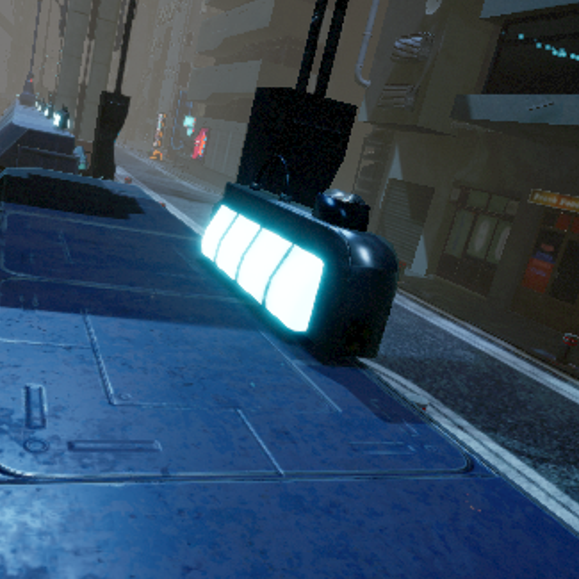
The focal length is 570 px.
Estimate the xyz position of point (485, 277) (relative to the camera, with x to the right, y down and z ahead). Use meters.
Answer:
(5.03, -0.35, 15.73)

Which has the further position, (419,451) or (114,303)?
(114,303)

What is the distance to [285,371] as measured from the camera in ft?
5.62

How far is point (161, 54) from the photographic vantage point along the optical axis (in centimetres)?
5711

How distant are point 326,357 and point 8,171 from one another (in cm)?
352

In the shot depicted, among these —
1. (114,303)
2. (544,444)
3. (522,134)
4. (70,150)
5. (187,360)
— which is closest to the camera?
(187,360)

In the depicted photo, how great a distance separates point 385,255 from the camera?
1.84 meters

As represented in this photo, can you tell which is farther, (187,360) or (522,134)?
(522,134)

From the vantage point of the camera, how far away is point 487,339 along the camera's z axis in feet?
38.5

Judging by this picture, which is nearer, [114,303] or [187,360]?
[187,360]

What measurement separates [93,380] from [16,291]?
65 centimetres

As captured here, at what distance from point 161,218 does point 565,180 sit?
12.1 m

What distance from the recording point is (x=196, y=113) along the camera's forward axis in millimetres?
53342

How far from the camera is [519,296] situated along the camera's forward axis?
571 inches

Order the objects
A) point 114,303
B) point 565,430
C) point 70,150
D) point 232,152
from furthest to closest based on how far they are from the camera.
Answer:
point 232,152 → point 70,150 → point 565,430 → point 114,303

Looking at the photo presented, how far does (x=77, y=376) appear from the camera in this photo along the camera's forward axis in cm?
132

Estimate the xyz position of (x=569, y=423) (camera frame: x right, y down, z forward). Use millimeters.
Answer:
(3658, 1769, 8141)

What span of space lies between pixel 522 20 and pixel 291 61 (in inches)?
719

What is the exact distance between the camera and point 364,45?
1737 centimetres

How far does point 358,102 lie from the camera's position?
29.9 metres

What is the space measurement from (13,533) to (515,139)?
51.8ft

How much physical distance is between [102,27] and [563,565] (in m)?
27.6

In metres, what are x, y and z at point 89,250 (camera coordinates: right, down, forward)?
(-0.92, -0.18, 2.52)
